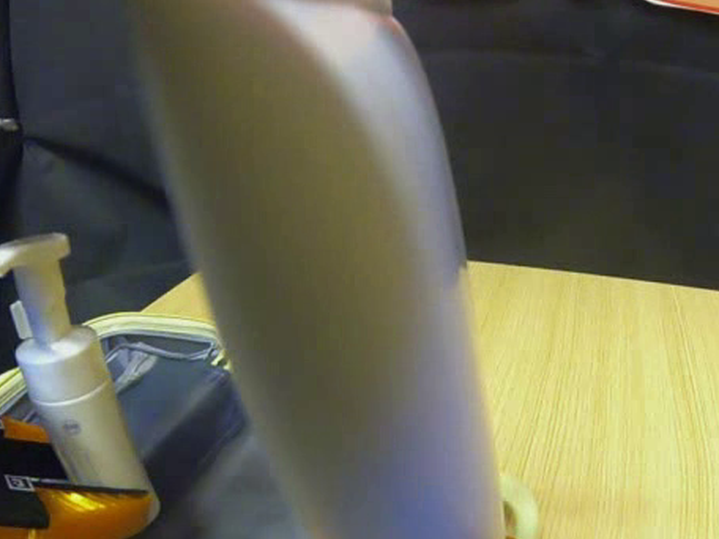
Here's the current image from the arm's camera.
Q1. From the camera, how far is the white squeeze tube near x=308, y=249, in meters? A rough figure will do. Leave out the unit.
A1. 0.06

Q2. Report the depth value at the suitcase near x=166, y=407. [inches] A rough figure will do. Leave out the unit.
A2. 15

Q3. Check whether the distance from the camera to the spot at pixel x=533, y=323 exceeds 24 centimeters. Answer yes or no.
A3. Yes.

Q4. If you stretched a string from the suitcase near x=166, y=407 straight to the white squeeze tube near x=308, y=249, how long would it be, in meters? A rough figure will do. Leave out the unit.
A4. 0.39

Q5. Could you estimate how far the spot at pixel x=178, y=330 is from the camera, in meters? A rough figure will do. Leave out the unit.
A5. 0.50

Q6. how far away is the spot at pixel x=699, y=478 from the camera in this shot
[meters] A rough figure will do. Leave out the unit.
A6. 0.30

